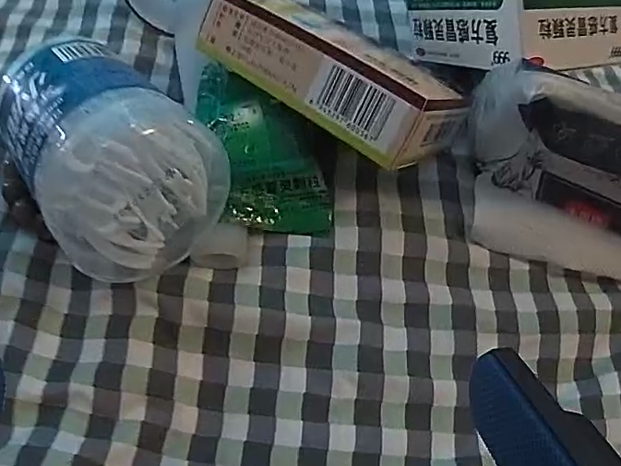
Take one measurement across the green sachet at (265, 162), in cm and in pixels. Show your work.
Physical size ~ 6.9 cm
Edge pixels: (242, 80), (285, 234)
Size in the image = sqrt((285 - 242)**2 + (234 - 80)**2) = 160 px
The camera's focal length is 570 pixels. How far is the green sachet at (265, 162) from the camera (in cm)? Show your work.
Depth = focal length * physical size / size in the image = 570 * 6.9 / 160 = 24.6 cm
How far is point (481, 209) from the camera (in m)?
0.242
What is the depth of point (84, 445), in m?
0.192
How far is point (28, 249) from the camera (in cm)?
23.9
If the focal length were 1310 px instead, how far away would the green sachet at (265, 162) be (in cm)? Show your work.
Depth = focal length * physical size / size in the image = 1310 * 6.9 / 160 = 56.5 cm
